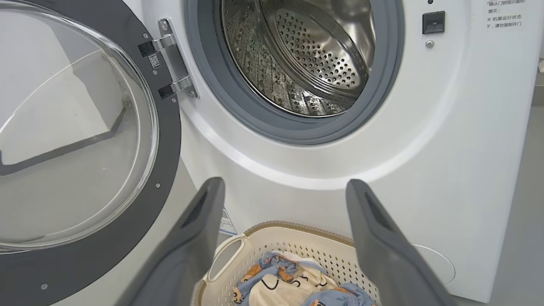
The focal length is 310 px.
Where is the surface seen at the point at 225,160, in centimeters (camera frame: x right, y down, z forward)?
(-9.0, 1.5, 59.0)

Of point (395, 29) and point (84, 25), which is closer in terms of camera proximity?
point (395, 29)

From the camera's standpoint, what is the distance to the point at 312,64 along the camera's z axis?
0.717 m

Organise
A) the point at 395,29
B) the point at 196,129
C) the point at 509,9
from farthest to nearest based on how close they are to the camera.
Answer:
1. the point at 196,129
2. the point at 395,29
3. the point at 509,9

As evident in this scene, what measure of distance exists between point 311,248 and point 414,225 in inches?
7.59

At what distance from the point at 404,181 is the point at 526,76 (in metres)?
0.187

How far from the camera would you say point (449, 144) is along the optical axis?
13.84 inches

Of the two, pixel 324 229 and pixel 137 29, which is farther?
pixel 324 229

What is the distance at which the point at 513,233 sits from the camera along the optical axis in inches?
23.17

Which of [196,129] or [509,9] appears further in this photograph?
[196,129]

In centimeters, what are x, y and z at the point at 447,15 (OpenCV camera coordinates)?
(17.5, -13.6, 29.1)

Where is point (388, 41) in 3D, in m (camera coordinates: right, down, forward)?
(0.130, -0.125, 0.333)

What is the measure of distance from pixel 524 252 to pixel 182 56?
70.9 cm

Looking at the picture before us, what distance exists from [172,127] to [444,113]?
16.53 inches

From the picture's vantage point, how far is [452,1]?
0.921 feet

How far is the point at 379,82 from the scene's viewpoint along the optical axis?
0.368 meters

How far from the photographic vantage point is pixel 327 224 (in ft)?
1.801

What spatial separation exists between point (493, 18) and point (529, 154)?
0.696m

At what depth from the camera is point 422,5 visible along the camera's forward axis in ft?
0.978

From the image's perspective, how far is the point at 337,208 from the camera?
1.685 feet

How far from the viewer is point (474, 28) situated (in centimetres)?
27.3

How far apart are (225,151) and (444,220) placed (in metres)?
0.372

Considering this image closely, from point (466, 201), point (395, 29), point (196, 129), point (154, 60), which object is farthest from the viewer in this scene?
point (196, 129)
